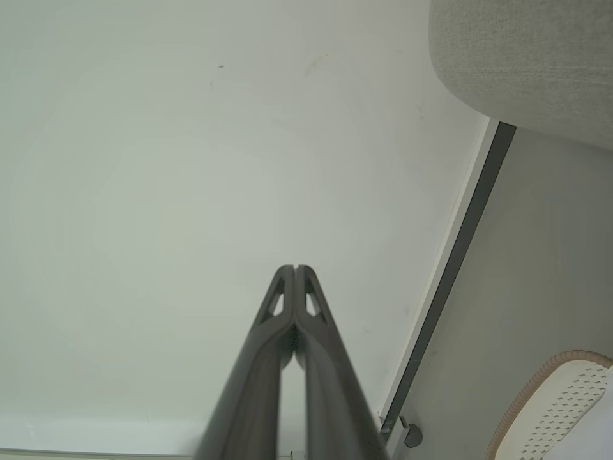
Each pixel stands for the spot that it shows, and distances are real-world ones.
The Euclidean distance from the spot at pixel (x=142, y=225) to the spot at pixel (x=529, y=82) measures 68.8 cm.
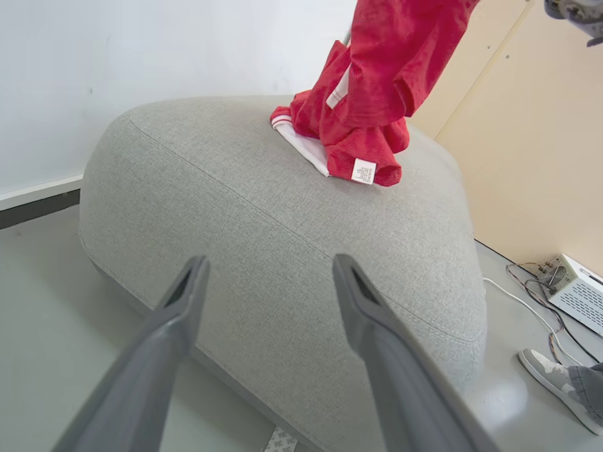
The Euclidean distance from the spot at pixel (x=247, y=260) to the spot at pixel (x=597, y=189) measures 159.7 cm.
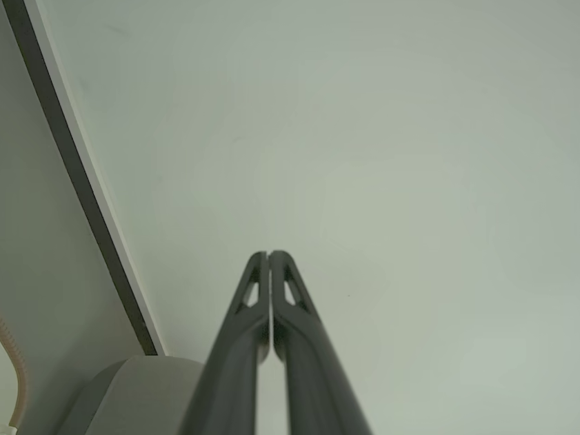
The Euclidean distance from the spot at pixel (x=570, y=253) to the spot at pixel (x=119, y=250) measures 102.0 cm.
